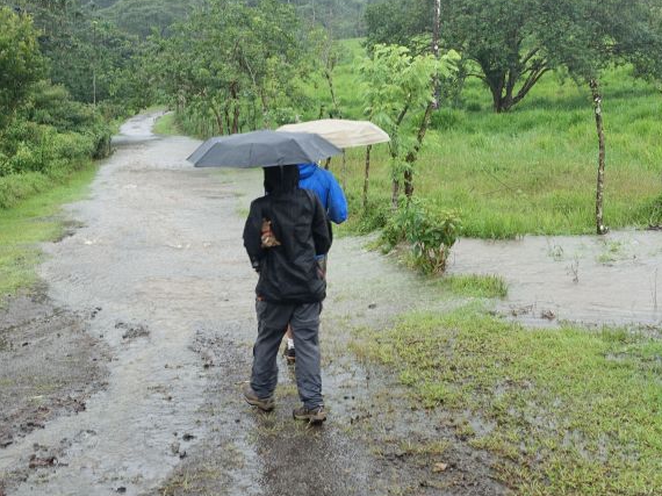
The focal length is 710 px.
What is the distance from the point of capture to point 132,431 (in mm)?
5412

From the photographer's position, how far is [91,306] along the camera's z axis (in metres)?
9.13

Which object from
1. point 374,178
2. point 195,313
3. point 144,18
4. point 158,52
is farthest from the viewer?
point 144,18

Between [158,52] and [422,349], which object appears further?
[158,52]

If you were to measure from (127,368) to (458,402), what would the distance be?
3.16 m

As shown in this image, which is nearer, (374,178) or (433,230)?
(433,230)

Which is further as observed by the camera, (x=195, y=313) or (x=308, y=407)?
(x=195, y=313)

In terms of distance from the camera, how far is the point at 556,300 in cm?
860

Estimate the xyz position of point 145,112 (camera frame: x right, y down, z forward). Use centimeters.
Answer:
(-2060, -1512, 7775)

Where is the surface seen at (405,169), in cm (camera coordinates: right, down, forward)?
(127, -136, 1226)

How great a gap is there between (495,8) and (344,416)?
23.0 metres

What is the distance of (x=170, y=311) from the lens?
873cm

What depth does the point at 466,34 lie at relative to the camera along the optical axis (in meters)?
26.2

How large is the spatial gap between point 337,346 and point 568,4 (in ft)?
71.5

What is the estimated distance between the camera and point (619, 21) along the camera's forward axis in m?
25.5

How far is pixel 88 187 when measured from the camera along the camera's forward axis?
73.7ft

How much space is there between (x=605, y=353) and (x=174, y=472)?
397 centimetres

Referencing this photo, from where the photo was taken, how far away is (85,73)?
46781 mm

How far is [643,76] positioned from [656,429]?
2458 centimetres

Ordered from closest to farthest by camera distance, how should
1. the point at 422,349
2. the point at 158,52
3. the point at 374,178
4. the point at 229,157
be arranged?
the point at 229,157 → the point at 422,349 → the point at 374,178 → the point at 158,52

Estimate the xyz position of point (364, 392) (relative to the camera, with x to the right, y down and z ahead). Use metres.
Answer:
(0.27, 1.18, 6.02)

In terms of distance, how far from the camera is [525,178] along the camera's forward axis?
15918mm

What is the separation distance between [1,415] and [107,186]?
17.9m
